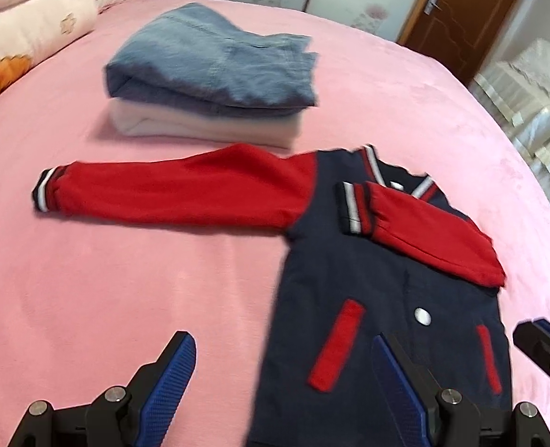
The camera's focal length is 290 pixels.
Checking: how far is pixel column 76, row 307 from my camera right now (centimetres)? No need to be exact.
about 20 cm

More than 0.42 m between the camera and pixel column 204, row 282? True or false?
false

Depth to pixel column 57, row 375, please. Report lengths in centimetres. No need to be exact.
about 16 cm

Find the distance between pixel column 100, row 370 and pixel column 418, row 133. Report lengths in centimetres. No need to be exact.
about 65 cm

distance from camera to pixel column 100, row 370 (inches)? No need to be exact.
about 7 in

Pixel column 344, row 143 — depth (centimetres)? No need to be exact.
about 44 cm

